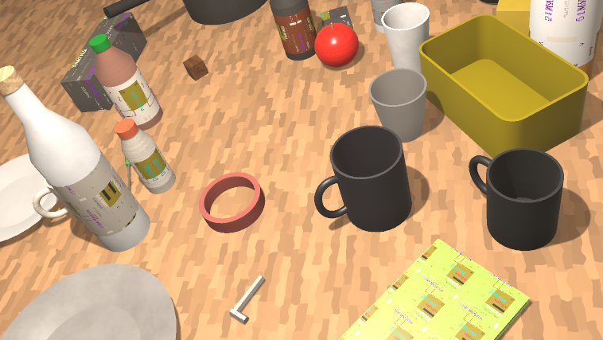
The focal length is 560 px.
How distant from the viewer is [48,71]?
1.21 metres

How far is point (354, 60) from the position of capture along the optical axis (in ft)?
3.16

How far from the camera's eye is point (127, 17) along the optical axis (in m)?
1.11

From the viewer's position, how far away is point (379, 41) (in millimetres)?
984

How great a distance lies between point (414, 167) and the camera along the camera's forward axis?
77.4cm

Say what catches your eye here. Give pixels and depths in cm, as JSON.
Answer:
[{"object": "book", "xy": [435, 313], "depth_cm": 61.6}, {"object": "mug", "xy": [374, 193], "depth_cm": 66.1}, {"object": "box", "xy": [84, 64], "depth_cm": 103.1}, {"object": "hex key", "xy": [245, 300], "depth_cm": 69.0}]

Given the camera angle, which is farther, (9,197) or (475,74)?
(9,197)

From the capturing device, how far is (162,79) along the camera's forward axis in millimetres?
1074

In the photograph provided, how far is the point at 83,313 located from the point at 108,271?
0.205 ft

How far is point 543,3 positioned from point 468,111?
0.16 metres

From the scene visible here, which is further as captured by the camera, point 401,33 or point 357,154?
point 401,33

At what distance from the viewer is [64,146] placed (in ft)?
2.19

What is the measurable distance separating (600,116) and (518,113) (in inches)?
4.02

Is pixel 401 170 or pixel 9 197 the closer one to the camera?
pixel 401 170

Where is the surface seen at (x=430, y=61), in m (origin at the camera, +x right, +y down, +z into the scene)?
(0.181, -0.152, 0.784)

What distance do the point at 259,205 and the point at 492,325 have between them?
0.34m

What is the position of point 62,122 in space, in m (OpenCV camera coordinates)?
(-0.290, -0.058, 0.671)

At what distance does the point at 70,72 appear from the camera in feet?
3.37
